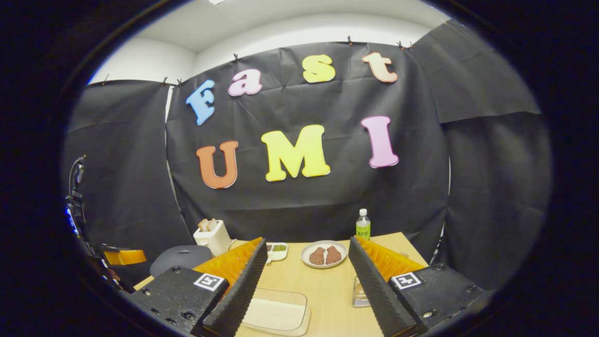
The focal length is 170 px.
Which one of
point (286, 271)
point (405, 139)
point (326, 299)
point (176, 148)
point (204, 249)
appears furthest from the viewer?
point (176, 148)

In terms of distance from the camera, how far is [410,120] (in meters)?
0.748

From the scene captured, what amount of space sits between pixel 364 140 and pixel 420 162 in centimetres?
36.7

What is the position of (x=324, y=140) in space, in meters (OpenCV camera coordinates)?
(0.131, -0.169, 0.858)

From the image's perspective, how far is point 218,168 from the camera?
0.914m

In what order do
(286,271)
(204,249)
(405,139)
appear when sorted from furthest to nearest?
(405,139), (286,271), (204,249)

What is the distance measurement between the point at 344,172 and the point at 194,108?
41.53 inches

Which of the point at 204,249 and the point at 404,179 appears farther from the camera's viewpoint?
the point at 404,179

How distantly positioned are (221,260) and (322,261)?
609 mm

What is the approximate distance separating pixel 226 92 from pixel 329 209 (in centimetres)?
102.2

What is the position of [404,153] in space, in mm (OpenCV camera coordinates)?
(574, -99, 769)

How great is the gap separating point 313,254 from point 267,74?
114.9 centimetres

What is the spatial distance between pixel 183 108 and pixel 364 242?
1235 mm

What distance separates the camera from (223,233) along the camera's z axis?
726 millimetres

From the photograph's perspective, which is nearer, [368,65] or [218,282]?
[218,282]

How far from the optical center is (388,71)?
2.477 feet

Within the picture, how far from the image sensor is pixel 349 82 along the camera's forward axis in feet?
2.665

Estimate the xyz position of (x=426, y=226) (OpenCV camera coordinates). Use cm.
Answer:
(79.8, 40.4, 74.3)

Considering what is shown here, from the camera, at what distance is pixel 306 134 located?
0.872 meters

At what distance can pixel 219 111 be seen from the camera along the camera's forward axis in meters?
0.886

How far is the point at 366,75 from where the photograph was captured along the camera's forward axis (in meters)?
0.791

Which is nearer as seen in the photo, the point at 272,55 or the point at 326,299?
the point at 326,299

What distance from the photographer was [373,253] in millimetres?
101
